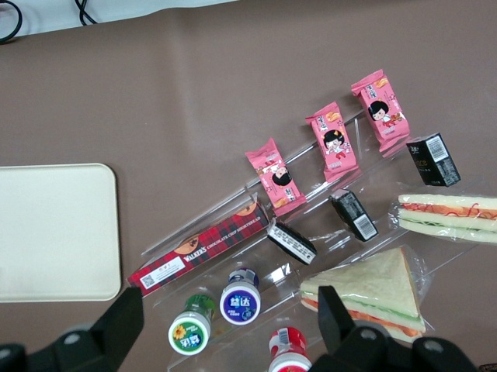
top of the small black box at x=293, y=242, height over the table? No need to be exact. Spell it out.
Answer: Fourteen centimetres
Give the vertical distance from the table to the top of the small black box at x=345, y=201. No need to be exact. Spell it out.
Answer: Fourteen centimetres
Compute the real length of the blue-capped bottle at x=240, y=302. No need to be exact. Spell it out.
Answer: Nine centimetres
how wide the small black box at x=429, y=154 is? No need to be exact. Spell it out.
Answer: Five centimetres
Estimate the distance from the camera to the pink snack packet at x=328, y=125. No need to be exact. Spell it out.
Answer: Forty-eight centimetres
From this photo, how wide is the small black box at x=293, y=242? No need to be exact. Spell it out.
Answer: Three centimetres
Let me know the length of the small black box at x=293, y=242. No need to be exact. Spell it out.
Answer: Eight centimetres
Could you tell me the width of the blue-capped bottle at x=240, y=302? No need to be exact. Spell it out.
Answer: Five centimetres
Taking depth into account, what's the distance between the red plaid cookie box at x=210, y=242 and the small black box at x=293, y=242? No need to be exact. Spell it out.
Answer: Thirteen centimetres
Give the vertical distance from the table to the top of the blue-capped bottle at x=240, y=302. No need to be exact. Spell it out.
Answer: Seventeen centimetres
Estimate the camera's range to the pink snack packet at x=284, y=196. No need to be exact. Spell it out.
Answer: Forty-nine centimetres
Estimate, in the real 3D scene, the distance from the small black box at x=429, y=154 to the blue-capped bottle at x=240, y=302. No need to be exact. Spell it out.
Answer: Thirty-three centimetres
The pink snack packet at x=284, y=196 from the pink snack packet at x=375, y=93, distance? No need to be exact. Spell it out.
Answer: Twenty-two centimetres
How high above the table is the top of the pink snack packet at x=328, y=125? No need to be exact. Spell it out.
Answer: Seven centimetres
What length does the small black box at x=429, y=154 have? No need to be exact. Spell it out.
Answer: Seven centimetres
